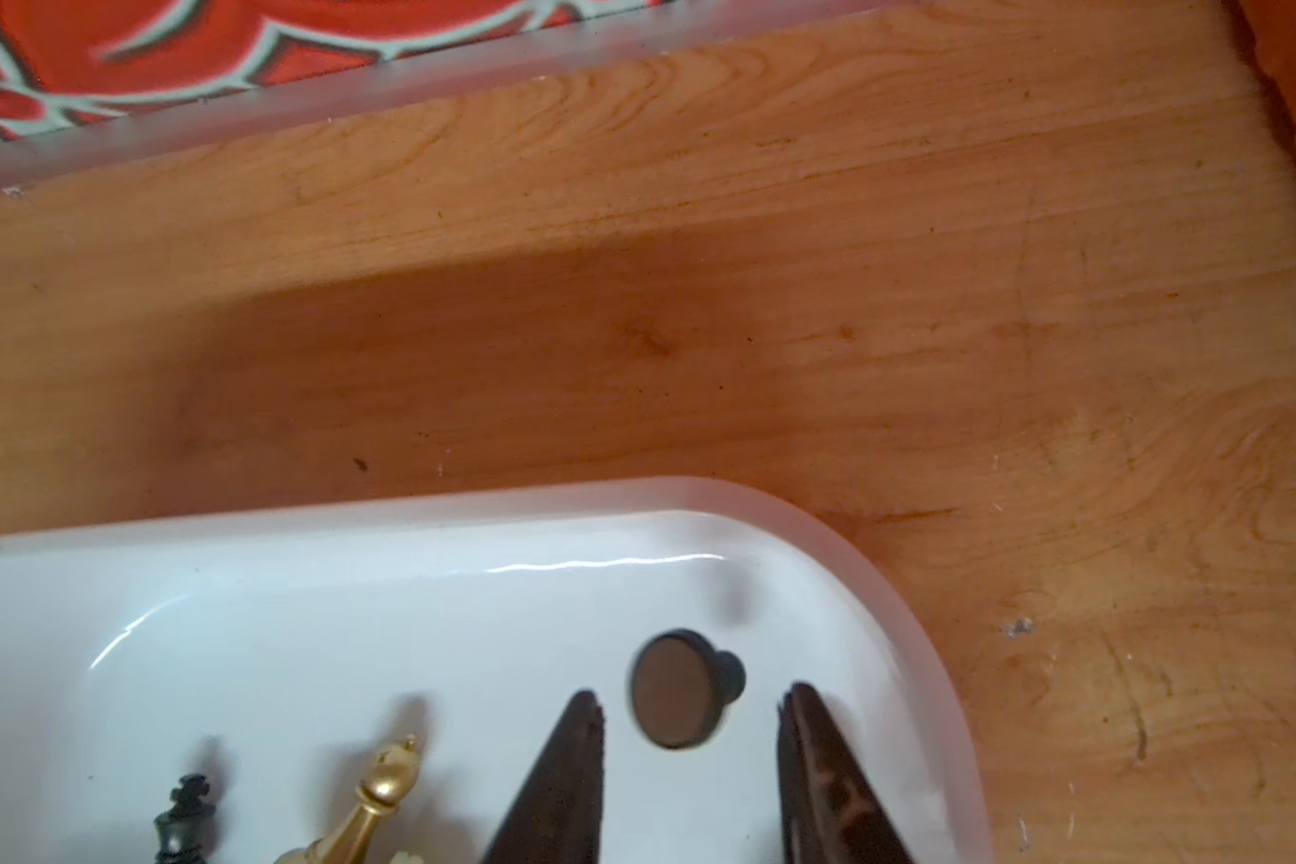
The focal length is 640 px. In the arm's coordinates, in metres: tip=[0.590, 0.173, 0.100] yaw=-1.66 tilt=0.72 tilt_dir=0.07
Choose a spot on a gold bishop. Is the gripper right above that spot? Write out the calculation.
Gold bishop: pixel (339, 847)
Spot straight below the gripper: (737, 642)
Gap right in the image ≈ -0.096 m
Gap up in the image ≈ -0.046 m
Image right, in the arm's axes = (cos(yaw), sin(yaw)) = (cos(-1.66), sin(-1.66)) = (-0.089, -0.996)
Image up, in the arm's axes = (-sin(yaw), cos(yaw)) = (0.996, -0.089)
Move = gap right · image right + gap up · image up = -0.096 · (-0.089, -0.996) + (-0.046) · (0.996, -0.089) = (-0.037, 0.100) m
Target = tip + move = (0.590, 0.173) + (-0.037, 0.100) = (0.553, 0.273) m
Distance to move = √((-0.037)² + 0.100²) = 0.107 m
Lined up (within 0.02 m)? 0.107 ≥ 0.02, so no
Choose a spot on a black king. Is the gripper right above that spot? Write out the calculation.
Black king: pixel (176, 837)
Spot straight below the gripper: (737, 642)
Gap right in the image ≈ -0.145 m
Gap up in the image ≈ -0.048 m
Image right, in the arm's axes = (cos(yaw), sin(yaw)) = (cos(-1.66), sin(-1.66)) = (-0.089, -0.996)
Image up, in the arm's axes = (-sin(yaw), cos(yaw)) = (0.996, -0.089)
Move = gap right · image right + gap up · image up = -0.145 · (-0.089, -0.996) + (-0.048) · (0.996, -0.089) = (-0.035, 0.149) m
Target = tip + move = (0.590, 0.173) + (-0.035, 0.149) = (0.555, 0.322) m
Distance to move = √((-0.035)² + 0.149²) = 0.153 m
Lined up (within 0.02 m)? 0.153 ≥ 0.02, so no
